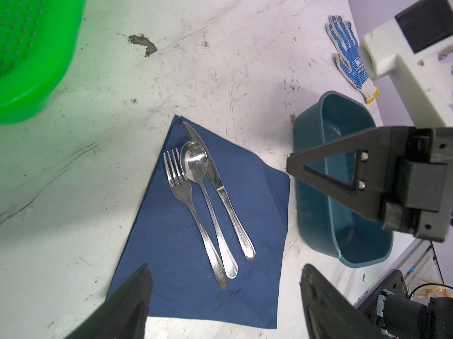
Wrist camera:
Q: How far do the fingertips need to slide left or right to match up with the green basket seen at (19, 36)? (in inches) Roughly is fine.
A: 7 to the left
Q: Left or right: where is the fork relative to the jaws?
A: left
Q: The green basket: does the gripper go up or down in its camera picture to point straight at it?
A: up
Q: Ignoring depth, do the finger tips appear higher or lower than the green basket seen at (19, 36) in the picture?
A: Lower.
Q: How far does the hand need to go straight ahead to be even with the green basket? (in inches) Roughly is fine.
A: 6
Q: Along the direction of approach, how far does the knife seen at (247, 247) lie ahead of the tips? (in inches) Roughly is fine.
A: 5
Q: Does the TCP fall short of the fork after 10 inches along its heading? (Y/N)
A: N.
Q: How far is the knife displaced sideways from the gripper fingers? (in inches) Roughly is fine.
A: 1 to the right
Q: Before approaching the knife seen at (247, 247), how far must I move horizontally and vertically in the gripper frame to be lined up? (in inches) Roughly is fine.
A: 1 to the right, 5 down
